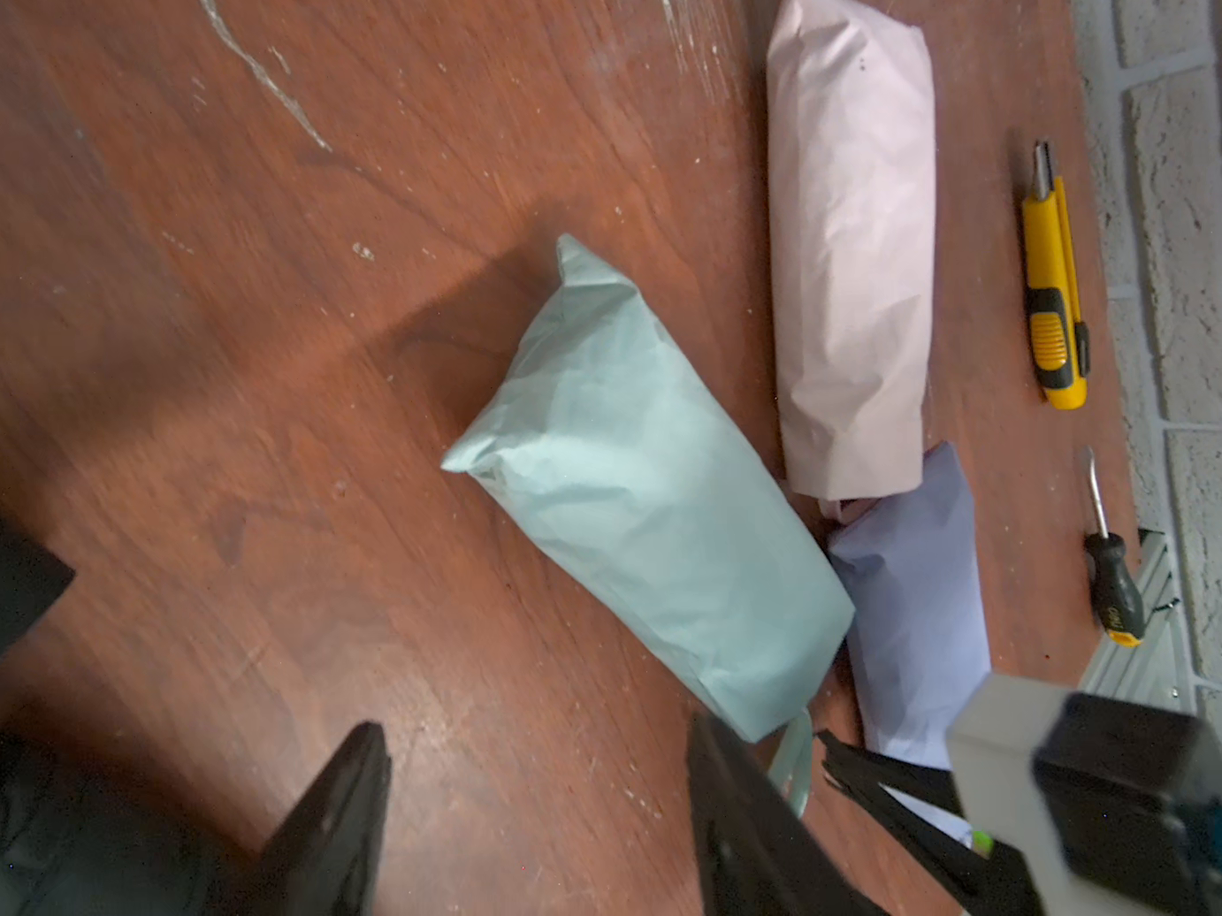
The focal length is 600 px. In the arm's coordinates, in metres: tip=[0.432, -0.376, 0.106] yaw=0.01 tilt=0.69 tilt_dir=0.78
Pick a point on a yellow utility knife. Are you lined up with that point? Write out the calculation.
Yellow utility knife: at (1049, 258)
Spot straight below the gripper: (391, 590)
Error right in the picture ≈ 0.380 m
Error up in the picture ≈ 0.125 m
Picture right, in the arm's axes = (cos(yaw), sin(yaw)) = (cos(0.01), sin(0.01)) = (1.000, 0.010)
Picture up, in the arm's axes = (-sin(yaw), cos(yaw)) = (-0.010, 1.000)
Move = error right * picture right + error up * picture up = 0.380 * (1.000, 0.010) + 0.125 * (-0.010, 1.000) = (0.379, 0.129) m
New position = tip + move = (0.432, -0.376) + (0.379, 0.129) = (0.811, -0.247) m
Distance to move = sqrt(0.379^2 + 0.129^2) = 0.400 m
Lined up (within 0.02 m)? 0.400 >= 0.02, so no
